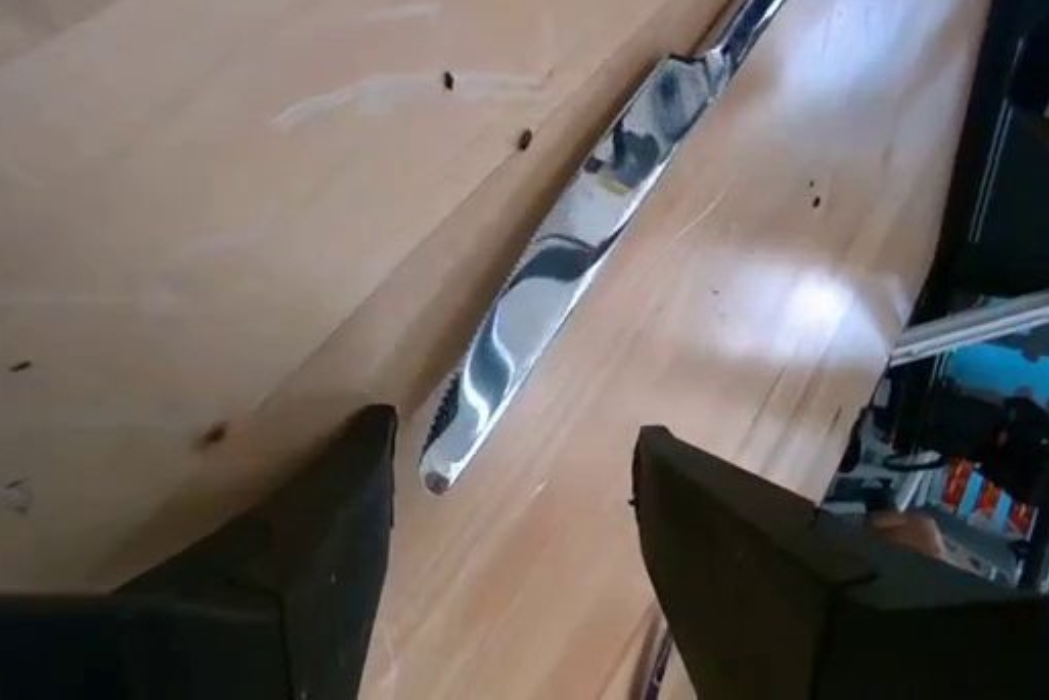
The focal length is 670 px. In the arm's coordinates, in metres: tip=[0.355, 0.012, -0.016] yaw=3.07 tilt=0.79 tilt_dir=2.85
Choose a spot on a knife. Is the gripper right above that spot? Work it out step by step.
Knife: pixel (557, 293)
Where the gripper would land: (466, 428)
Gap right in the picture ≈ 0.023 m
Gap up in the picture ≈ 0.018 m
Picture right, in the arm's axes = (cos(yaw), sin(yaw)) = (cos(3.07), sin(3.07)) = (-0.997, 0.072)
Picture up, in the arm's axes = (-sin(yaw), cos(yaw)) = (-0.072, -0.997)
Move = gap right * picture right + gap up * picture up = 0.023 * (-0.997, 0.072) + 0.018 * (-0.072, -0.997) = (-0.024, -0.016) m
Target = tip + move = (0.355, 0.012) + (-0.024, -0.016) = (0.331, -0.004) m
Length of the move = sqrt((-0.024)^2 + (-0.016)^2) = 0.029 m
Lined up (within 0.02 m)? 0.029 >= 0.02, so no
